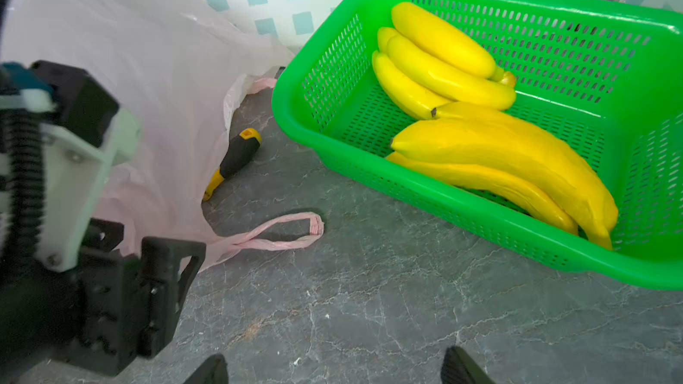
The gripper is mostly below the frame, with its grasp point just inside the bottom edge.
In the wrist image, what vertical offset does the bananas at pixel (502,151) have from the end effector's pointing axis?
up 21 millimeters
Is the green basket at pixel (506,2) found on the right side of the jaws from the camera's view? (Y/N)
Y
Relative move from jaws to the pink plastic bag at pixel (157,74)?
left 152 millimeters, up 77 millimeters and forward 209 millimeters
How far forward, along the gripper's axis, is the yellow-and-black screwdriver at pixel (237,160) from the tips of the jaws?
303 millimeters
